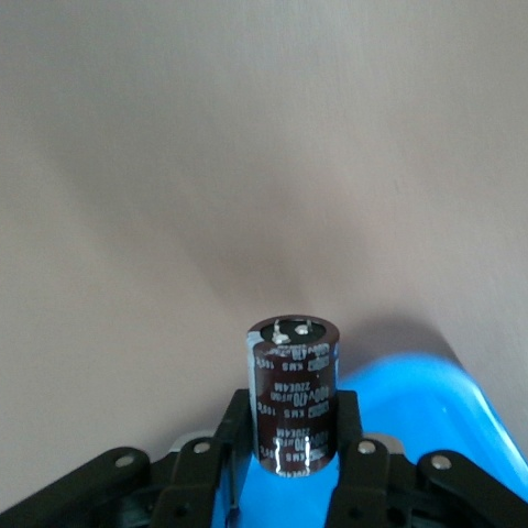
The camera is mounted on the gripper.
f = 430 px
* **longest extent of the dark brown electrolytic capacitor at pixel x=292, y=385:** 5 cm.
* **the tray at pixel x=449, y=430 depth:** 23 cm.
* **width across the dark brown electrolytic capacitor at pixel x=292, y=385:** 3 cm.
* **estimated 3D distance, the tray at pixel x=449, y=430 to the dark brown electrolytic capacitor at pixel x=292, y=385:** 14 cm.
